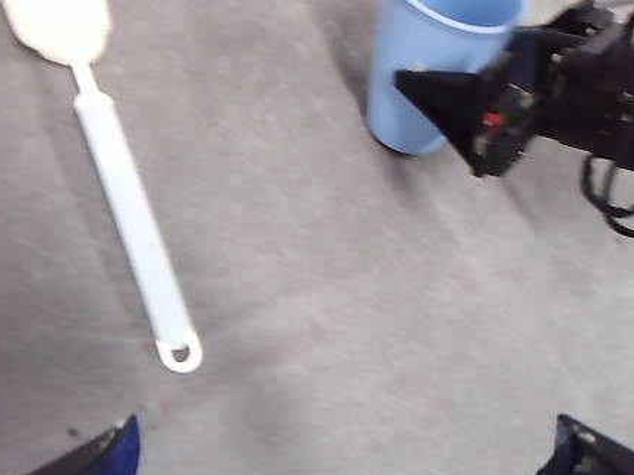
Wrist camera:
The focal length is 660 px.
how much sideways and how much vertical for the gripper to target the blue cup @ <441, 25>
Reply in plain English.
The move is 2.0 inches right and 3.4 inches up.

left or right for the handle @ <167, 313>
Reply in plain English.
Left!

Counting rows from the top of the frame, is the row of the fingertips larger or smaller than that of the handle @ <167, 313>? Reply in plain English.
The row number is larger for the fingertips.

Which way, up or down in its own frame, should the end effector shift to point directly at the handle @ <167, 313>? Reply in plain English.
For pointing at the handle @ <167, 313>, the required vertical shift in gripper coordinates is down.

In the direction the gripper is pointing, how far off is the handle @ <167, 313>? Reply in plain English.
Close to 8.2 inches.

